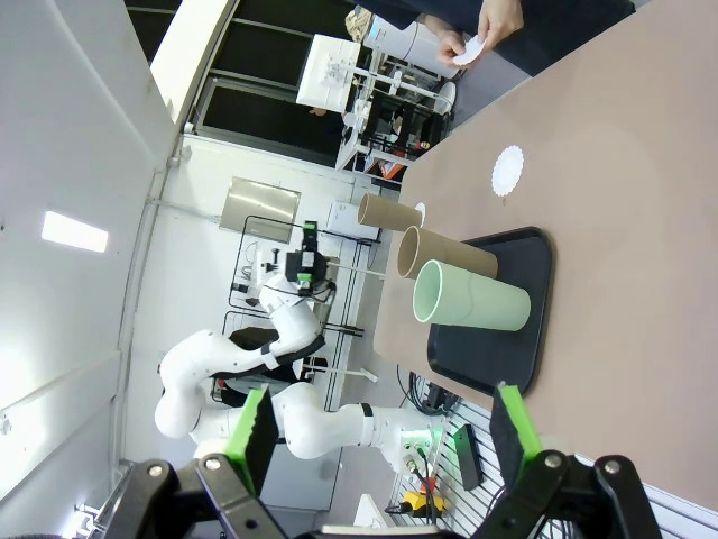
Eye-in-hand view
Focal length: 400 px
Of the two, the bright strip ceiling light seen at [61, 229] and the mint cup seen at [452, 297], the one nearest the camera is the mint cup.
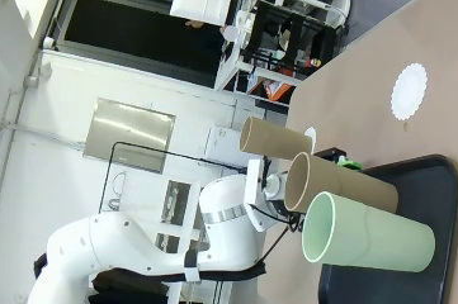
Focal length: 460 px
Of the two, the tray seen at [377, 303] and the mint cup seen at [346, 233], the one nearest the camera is the mint cup.
